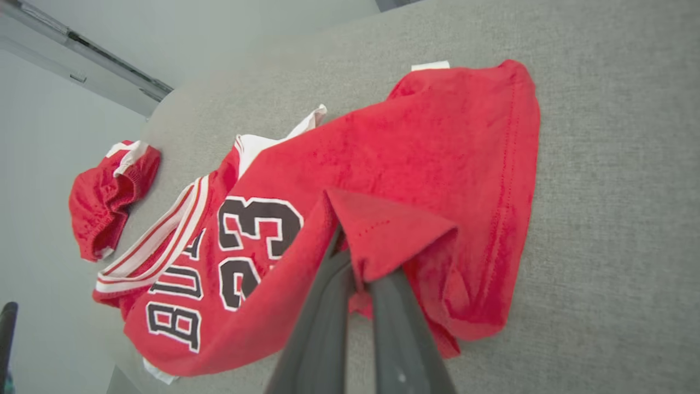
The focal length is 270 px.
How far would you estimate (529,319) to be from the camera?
0.465 ft

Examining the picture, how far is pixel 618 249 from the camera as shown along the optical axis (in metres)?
0.13

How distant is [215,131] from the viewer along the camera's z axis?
36.2cm

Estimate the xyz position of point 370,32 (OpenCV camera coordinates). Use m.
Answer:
(0.022, -0.177, 0.289)

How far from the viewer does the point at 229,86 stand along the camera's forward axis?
0.40m

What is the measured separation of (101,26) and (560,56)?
1.17 metres

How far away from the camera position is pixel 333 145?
186 millimetres

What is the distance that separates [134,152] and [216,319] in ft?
1.09

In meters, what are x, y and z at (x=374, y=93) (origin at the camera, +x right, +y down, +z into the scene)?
(0.022, -0.092, 0.243)

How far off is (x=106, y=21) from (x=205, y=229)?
0.98m

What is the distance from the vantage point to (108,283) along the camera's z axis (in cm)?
26.2

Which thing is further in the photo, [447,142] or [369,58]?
[369,58]

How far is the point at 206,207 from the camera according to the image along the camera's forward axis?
0.27 m

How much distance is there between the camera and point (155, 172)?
16.48 inches

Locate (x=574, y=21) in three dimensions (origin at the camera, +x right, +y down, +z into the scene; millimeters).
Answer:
(156, -122, 180)

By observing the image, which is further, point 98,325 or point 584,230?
point 98,325

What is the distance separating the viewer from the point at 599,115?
0.502 ft

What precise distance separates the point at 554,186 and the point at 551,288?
57 millimetres

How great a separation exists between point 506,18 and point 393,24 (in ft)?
0.36

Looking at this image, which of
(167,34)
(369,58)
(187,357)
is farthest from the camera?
(167,34)

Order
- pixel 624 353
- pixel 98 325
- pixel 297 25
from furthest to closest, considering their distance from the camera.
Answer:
pixel 297 25 → pixel 98 325 → pixel 624 353

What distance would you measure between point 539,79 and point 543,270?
12.4cm
